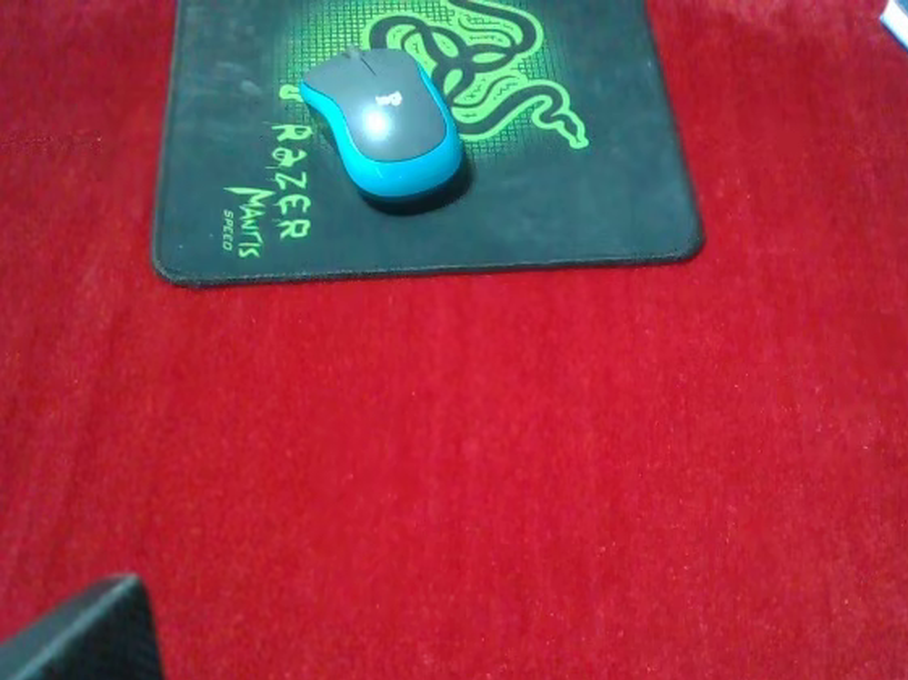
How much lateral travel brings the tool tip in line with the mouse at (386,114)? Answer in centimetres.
left 6.3 centimetres

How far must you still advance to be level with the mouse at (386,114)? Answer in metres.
0.344 metres

